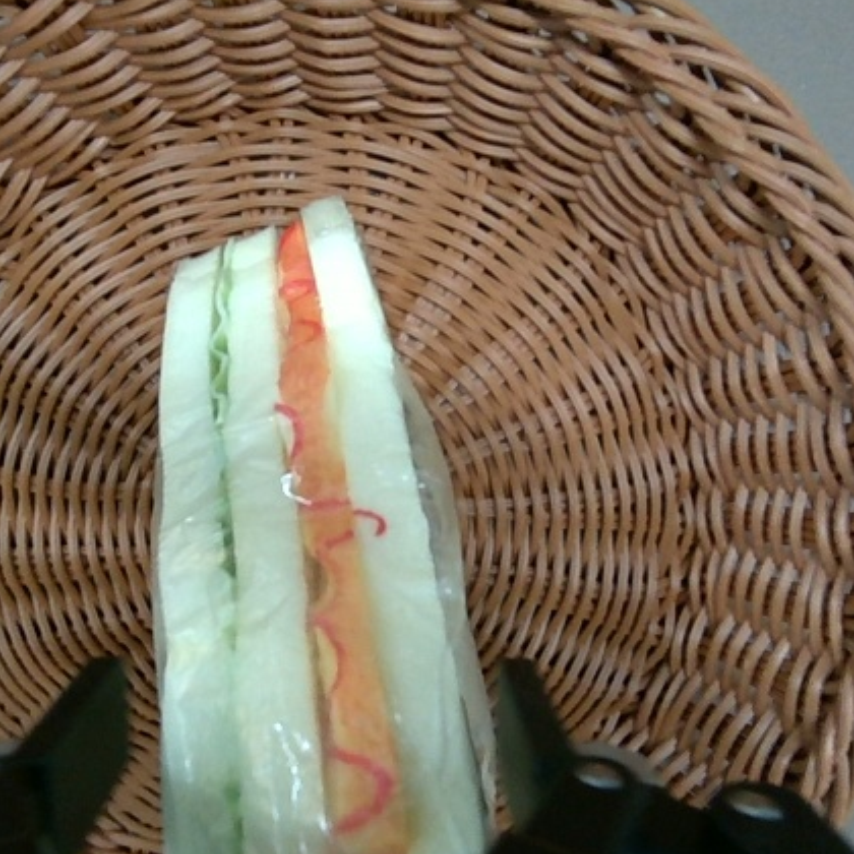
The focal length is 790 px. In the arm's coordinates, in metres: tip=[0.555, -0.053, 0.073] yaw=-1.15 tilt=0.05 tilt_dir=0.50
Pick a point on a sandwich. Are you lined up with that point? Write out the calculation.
Sandwich: at (310, 606)
Going straight down, the gripper lands at: (317, 686)
Offset right in the image ≈ 0.001 m
Offset up in the image ≈ 0.028 m
Image right, in the arm's axes = (cos(yaw), sin(yaw)) = (cos(-1.15), sin(-1.15)) = (0.408, -0.913)
Image up, in the arm's axes = (-sin(yaw), cos(yaw)) = (0.913, 0.408)
Move = offset right * image right + offset up * image up = 0.001 * (0.408, -0.913) + 0.028 * (0.913, 0.408) = (0.026, 0.011) m
New position = tip + move = (0.555, -0.053) + (0.026, 0.011) = (0.581, -0.042) m
Distance to move = sqrt(0.026^2 + 0.011^2) = 0.028 m
Lined up (within 0.02 m)? 0.028 >= 0.02, so no
